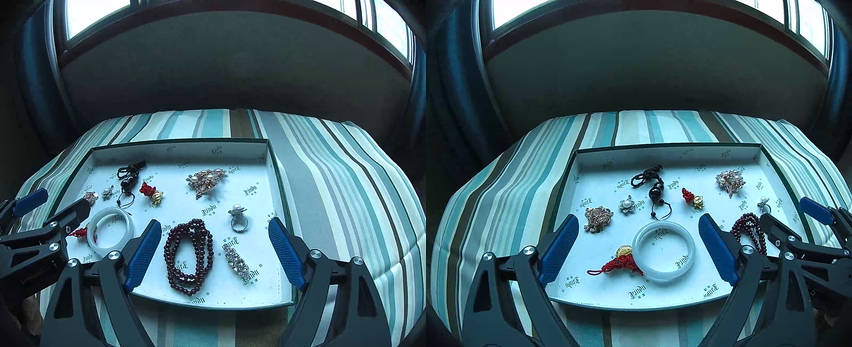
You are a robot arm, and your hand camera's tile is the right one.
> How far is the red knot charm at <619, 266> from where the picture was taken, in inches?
I'd estimate 5.8 in.
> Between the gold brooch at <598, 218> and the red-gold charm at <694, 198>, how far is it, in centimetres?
Approximately 12.5 cm.
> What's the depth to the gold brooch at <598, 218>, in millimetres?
Roughly 189 mm.
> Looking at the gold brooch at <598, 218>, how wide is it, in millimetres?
Maybe 29 mm.
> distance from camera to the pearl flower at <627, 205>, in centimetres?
Around 20.4 cm.
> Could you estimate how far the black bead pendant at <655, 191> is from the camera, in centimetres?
Somewhere near 20.8 cm.
